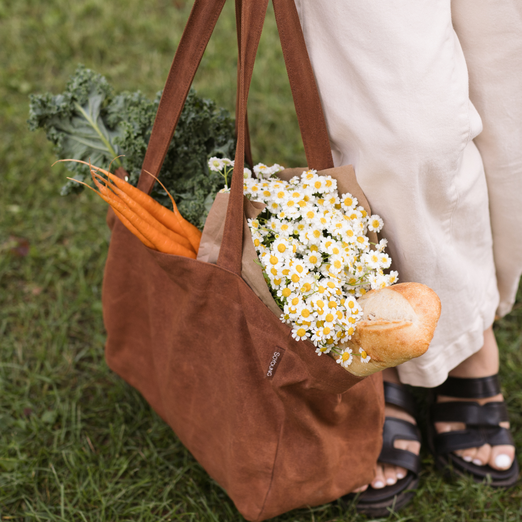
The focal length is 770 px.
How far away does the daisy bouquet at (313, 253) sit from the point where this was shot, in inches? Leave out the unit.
32.1
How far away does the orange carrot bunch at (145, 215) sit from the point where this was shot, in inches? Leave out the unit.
34.3
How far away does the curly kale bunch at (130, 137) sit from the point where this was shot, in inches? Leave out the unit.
37.8
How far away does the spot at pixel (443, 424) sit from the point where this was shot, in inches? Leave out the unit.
42.0
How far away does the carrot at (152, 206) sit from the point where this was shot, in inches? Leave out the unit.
35.2
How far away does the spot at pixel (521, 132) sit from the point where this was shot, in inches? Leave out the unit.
36.1
